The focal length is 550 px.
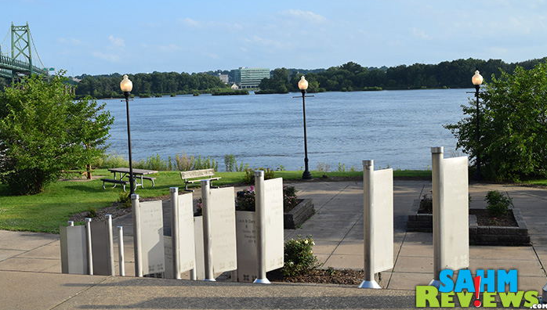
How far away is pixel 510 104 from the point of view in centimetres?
1792

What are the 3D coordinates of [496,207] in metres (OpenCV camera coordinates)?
(4.42, 1.03, 10.83)

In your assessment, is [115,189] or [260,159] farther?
[260,159]

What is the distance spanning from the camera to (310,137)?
200ft

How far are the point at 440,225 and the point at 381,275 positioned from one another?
8.51 ft

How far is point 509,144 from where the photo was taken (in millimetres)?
16963

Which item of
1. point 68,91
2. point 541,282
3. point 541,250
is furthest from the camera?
point 68,91

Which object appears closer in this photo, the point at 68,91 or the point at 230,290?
the point at 230,290

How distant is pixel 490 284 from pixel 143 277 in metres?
3.99

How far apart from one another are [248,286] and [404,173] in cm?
1450

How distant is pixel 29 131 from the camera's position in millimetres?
15981

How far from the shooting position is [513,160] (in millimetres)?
17136

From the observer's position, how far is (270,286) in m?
6.01

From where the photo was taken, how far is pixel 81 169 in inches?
662

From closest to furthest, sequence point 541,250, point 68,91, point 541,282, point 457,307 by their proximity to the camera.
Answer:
point 457,307 → point 541,282 → point 541,250 → point 68,91

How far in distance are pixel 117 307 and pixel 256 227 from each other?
1675mm

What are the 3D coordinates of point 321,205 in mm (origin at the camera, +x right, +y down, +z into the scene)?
(1222, 1282, 13832)

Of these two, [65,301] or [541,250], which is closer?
[65,301]

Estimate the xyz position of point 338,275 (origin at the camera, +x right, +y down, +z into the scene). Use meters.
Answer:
(0.90, 1.67, 7.55)

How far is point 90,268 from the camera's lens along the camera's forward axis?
6811mm

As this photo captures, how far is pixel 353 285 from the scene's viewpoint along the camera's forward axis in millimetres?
7039

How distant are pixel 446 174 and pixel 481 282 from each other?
65.4 inches

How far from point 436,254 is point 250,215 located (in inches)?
82.0
